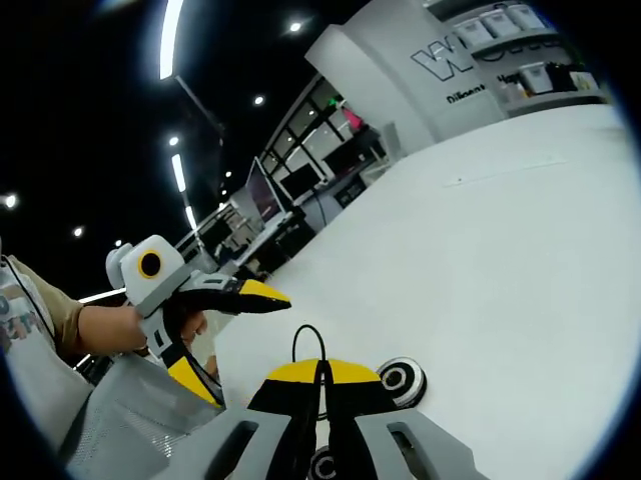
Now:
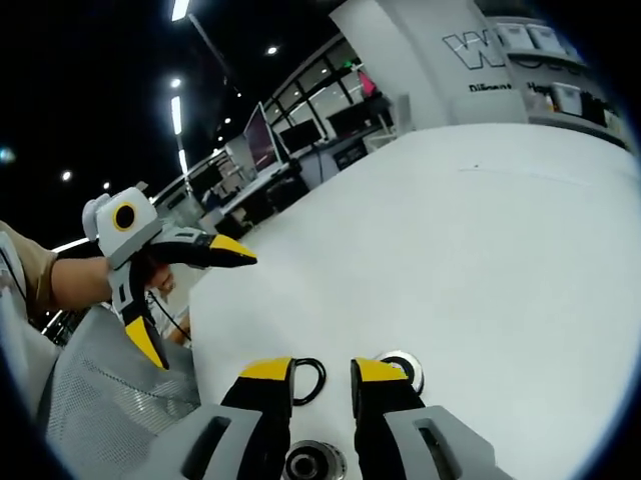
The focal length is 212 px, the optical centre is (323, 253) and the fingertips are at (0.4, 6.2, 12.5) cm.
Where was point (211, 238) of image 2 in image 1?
[241, 284]
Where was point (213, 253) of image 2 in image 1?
[244, 299]
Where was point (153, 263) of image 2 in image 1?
[184, 310]
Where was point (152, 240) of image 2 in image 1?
[181, 287]
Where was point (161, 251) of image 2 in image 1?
[191, 298]
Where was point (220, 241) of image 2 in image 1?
[250, 286]
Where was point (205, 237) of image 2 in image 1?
[235, 283]
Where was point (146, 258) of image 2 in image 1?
[177, 305]
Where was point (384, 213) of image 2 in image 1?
[383, 243]
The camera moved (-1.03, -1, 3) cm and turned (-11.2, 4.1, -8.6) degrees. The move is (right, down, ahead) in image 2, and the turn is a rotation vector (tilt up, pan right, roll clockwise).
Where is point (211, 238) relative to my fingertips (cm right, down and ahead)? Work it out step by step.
Match in image 1: (241, 284)
Lens distortion: too large to triangulate
Depth ≈ 18.8 cm
Right of the camera ≈ -11.0 cm
Down from the camera ≈ -1.4 cm
Offset = (right, down, depth) - fingertips = (-11.0, -1.4, 18.8) - (0.4, 6.2, 12.5) = (-11.4, -7.6, 6.3) cm
Between the fingers? no
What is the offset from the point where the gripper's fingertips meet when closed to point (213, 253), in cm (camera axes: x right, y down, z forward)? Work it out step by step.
Match in image 1: (244, 299)
Lens distortion: too large to triangulate
Depth ≈ 17.9 cm
Right of the camera ≈ -10.2 cm
Down from the camera ≈ 0.0 cm
Offset = (right, down, depth) - fingertips = (-10.2, 0.0, 17.9) - (0.4, 6.2, 12.5) = (-10.6, -6.2, 5.4) cm
Between the fingers? no
